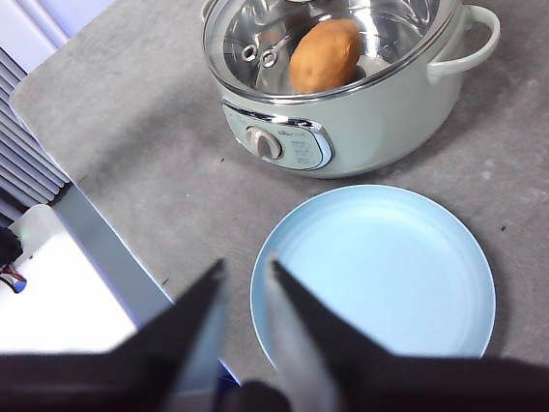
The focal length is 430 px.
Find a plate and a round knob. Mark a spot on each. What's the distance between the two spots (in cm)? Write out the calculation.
Plate: at (382, 254), depth ≈ 39.8 cm
Round knob: at (264, 145), depth ≈ 40.8 cm
Offset in the image plane ≈ 14.7 cm
Depth offset = 40.8 - 39.8 = 1.0 cm
Distance = √(offset in the image plane² + depth offset²) = √(14.7² + 1.0²) = 14.7 cm
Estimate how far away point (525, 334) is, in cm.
33.3
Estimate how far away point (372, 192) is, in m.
0.416
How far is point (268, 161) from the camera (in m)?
0.435
